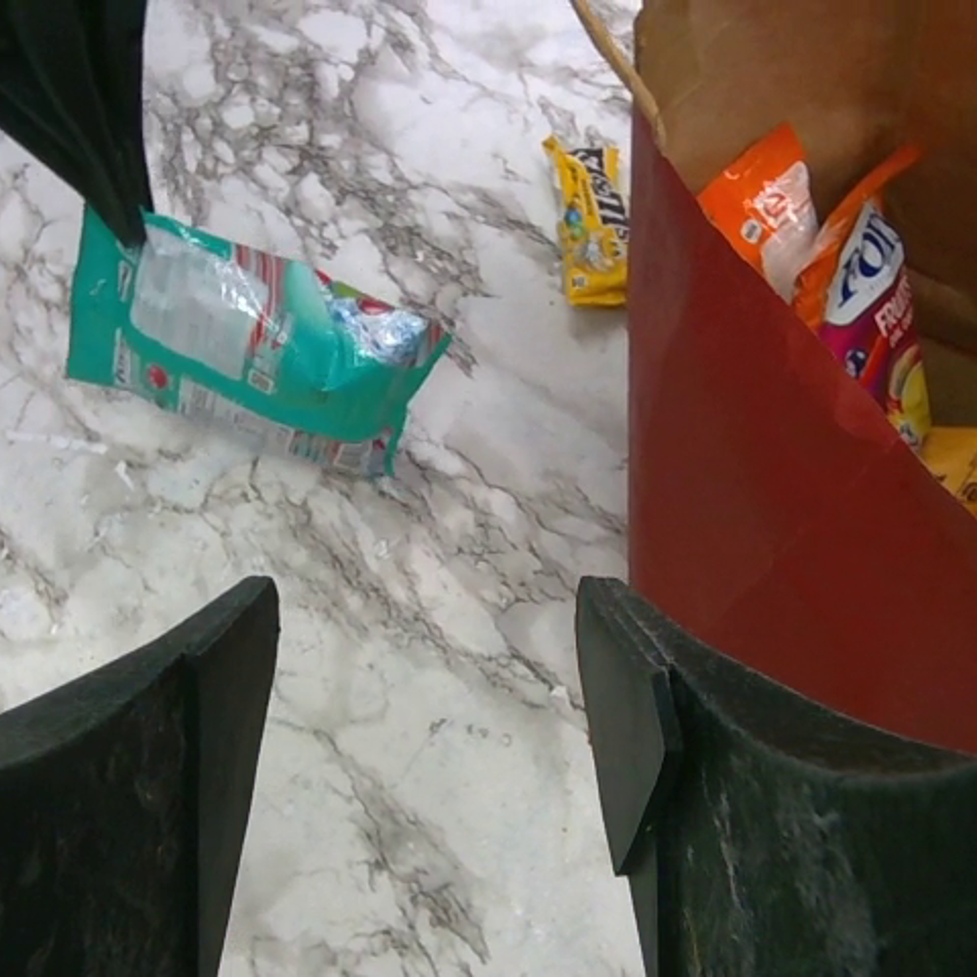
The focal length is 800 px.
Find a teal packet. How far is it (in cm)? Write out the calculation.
Pixel: (226, 334)
Endpoints: (73, 277), (406, 403)
Apparent span = sqrt((406 - 73)^2 + (403 - 277)^2) = 356 px
True span: about 15.6 cm
Distance = focal length * true span / apparent span = 800 * 15.6 / 356 = 35.1 cm
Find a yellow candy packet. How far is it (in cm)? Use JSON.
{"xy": [593, 212], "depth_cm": 47.8}
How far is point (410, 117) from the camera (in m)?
0.545
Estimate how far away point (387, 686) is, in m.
0.419
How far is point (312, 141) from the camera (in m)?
0.538
